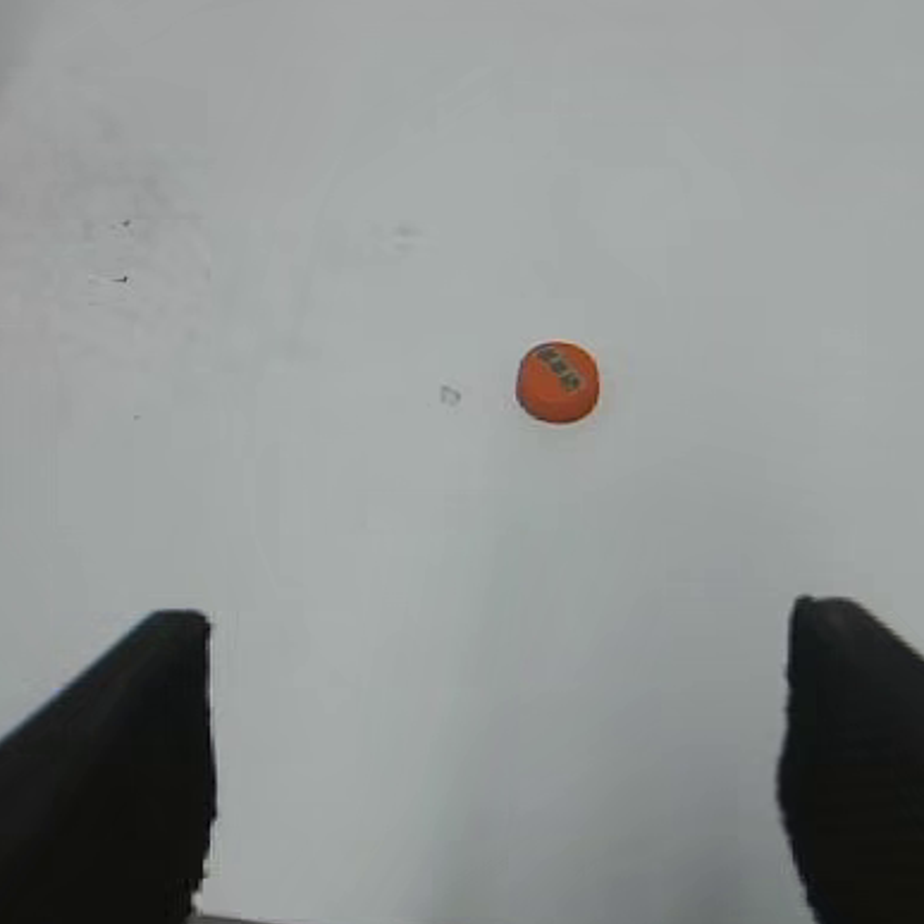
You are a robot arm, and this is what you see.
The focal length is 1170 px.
Q: How broad is the orange cap? In millimetres, please. Tell me briefly.
A: The orange cap measures 28 mm across.
Q: What depth would a depth sensor at the camera report for the orange cap? In millimetres, please. Tell me briefly.
A: Seen from the camera, the orange cap lies at a depth of 414 mm.
